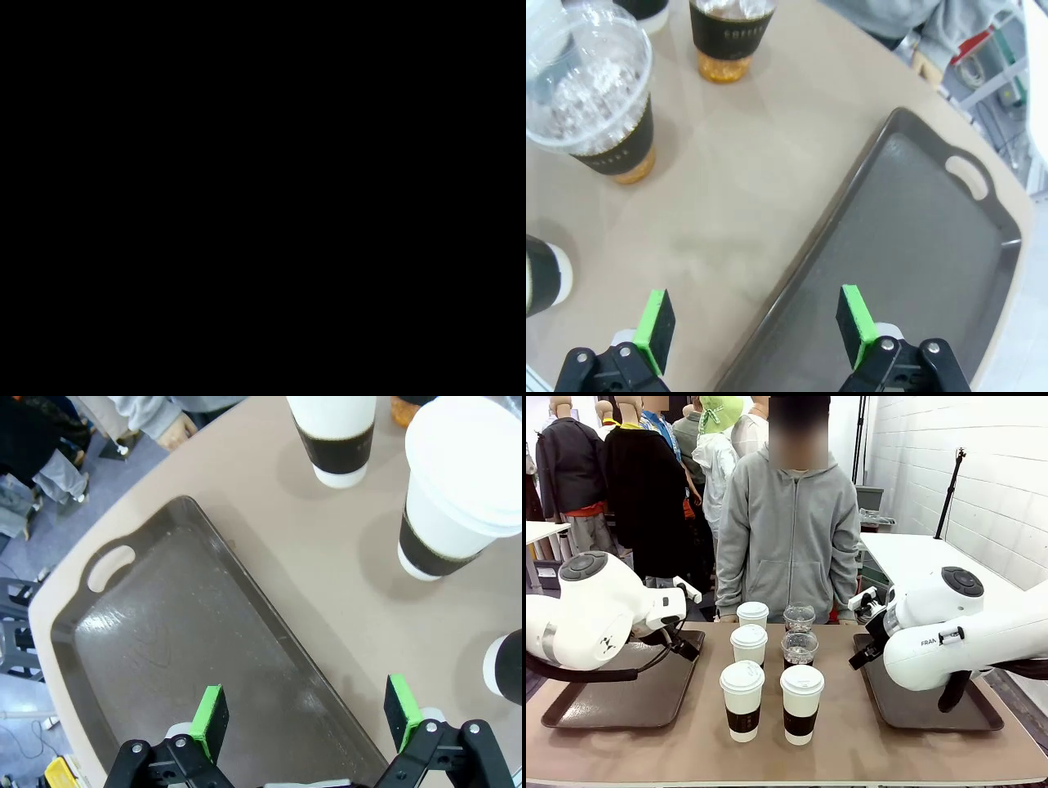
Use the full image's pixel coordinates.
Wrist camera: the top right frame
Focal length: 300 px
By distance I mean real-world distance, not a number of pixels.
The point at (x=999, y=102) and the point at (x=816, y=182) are 246.8 cm apart.
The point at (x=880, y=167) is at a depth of 32.5 cm.
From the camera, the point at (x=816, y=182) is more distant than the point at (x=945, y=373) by 23.5 cm.
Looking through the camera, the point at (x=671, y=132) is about 27.7 cm away.
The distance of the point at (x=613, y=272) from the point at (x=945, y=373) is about 27.1 cm.
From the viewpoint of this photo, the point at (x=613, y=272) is 23.9 cm away.
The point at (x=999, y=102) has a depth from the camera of 188.9 cm.
